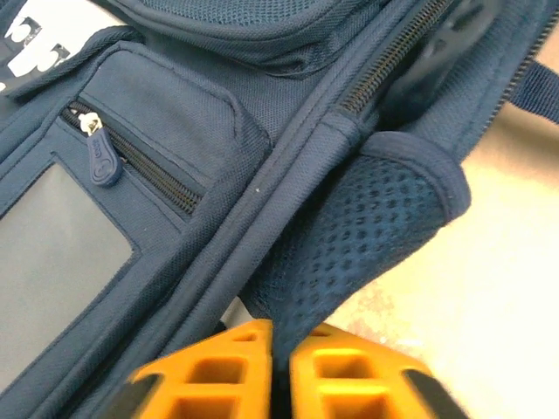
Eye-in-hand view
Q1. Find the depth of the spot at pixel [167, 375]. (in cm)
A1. 6.3 cm

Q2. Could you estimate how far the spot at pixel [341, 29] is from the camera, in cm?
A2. 11.9 cm

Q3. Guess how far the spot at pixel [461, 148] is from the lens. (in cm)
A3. 9.2 cm

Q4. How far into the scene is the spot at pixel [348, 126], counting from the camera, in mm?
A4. 99 mm

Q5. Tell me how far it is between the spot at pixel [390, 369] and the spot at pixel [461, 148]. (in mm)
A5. 62 mm

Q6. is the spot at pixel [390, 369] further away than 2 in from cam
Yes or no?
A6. Yes

